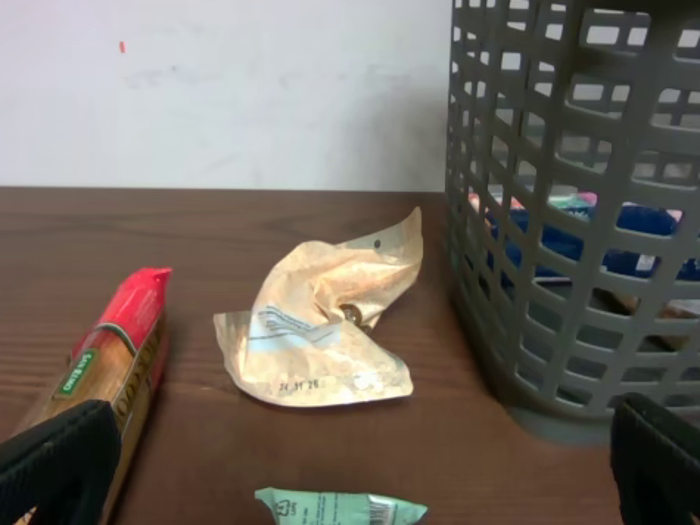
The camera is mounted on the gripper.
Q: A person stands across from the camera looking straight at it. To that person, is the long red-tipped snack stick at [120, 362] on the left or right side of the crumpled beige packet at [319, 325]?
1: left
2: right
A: 2
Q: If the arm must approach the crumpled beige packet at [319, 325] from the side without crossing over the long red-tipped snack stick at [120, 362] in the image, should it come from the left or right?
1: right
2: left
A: 1
